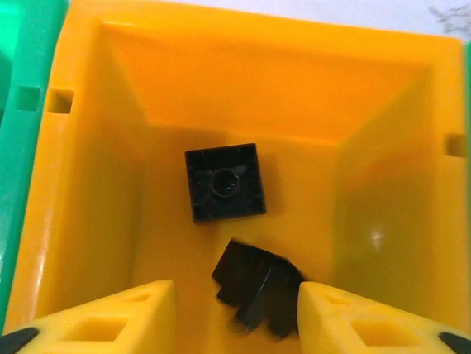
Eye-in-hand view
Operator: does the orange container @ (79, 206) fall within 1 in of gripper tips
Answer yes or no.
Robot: no
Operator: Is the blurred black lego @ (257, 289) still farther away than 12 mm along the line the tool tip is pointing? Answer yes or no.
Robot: yes
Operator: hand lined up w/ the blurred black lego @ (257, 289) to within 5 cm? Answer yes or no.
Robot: yes
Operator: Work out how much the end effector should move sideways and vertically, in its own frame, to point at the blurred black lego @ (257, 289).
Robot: right: 0.3 in; down: 0.9 in
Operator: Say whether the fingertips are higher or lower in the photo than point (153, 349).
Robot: higher
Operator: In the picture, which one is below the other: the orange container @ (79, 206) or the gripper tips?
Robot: the gripper tips
